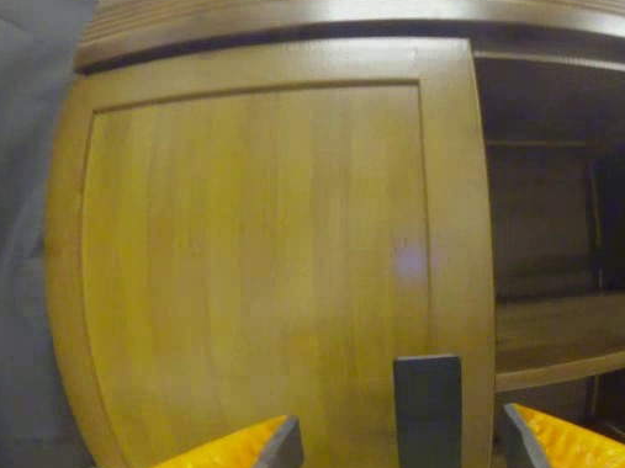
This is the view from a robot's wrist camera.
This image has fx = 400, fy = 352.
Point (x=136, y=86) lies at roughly 24 cm from the camera.
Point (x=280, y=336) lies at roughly 22 cm from the camera.
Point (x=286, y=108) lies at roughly 22 cm from the camera.
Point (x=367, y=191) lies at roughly 21 cm from the camera.
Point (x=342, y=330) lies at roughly 21 cm from the camera.
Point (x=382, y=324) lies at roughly 21 cm from the camera.
